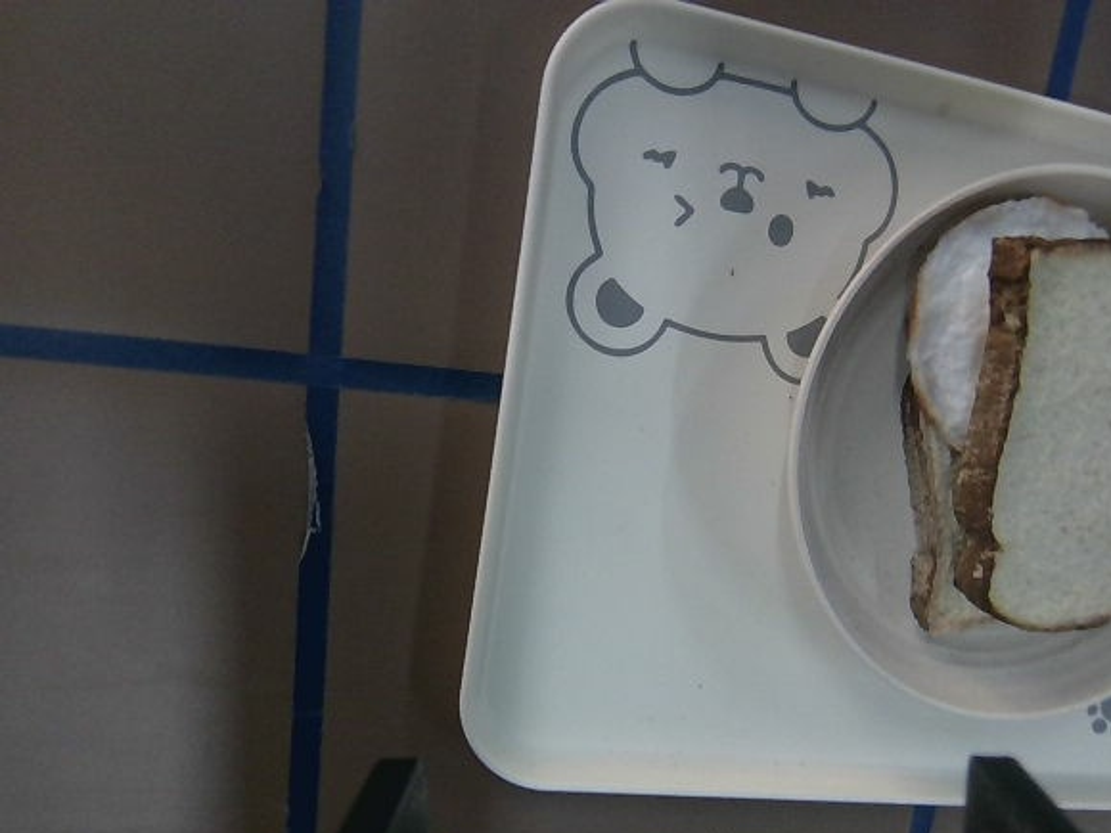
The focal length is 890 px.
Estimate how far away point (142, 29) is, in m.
0.272
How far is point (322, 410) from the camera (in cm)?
30.2
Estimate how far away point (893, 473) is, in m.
0.328
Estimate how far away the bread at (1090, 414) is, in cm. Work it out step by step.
Actual size: about 13.1 cm
Opposite edges: (1077, 626), (1102, 242)
Apparent size = sqrt((1102 - 1077)^2 + (626 - 242)^2) = 385 px
Depth = focal length * actual size / apparent size = 890 * 13.1 / 385 = 30.3 cm
